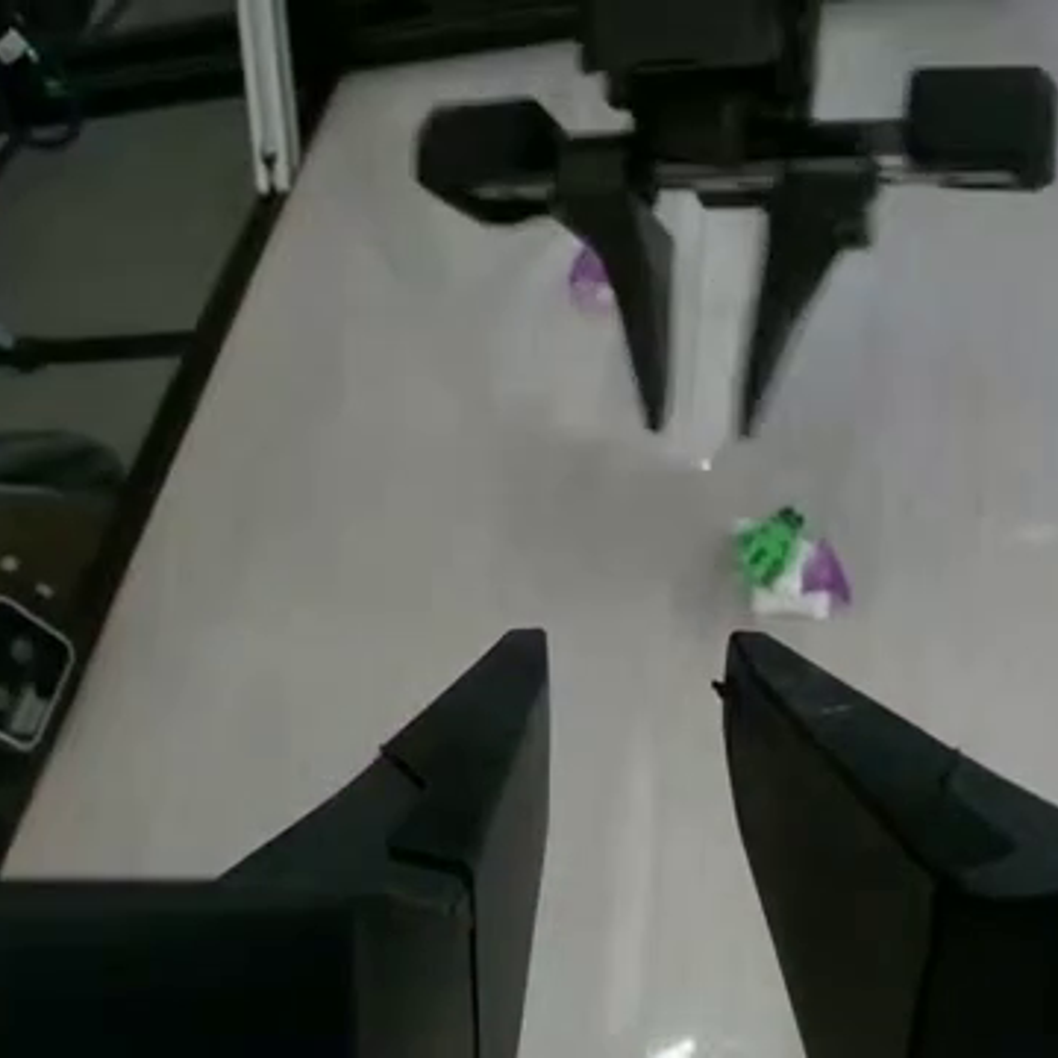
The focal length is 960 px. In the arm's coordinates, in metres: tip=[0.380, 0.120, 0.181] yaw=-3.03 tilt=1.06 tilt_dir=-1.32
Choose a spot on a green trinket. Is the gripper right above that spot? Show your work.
Green trinket: pixel (783, 553)
Spot straight below the gripper: (775, 1023)
Error right in the picture ≈ 0.020 m
Error up in the picture ≈ 0.137 m
Picture right, in the arm's axes = (cos(yaw), sin(yaw)) = (cos(-3.03), sin(-3.03)) = (-0.994, -0.111)
Picture up, in the arm's axes = (-sin(yaw), cos(yaw)) = (0.111, -0.994)
Move = error right × picture right + error up × picture up = 0.020 × (-0.994, -0.111) + 0.137 × (0.111, -0.994) = (-0.005, -0.138) m
Target = tip + move = (0.380, 0.120) + (-0.005, -0.138) = (0.375, -0.018) m
Length of the move = √((-0.005)² + (-0.138)²) = 0.138 m
Lined up (within 0.02 m)? 0.138 ≥ 0.02, so no
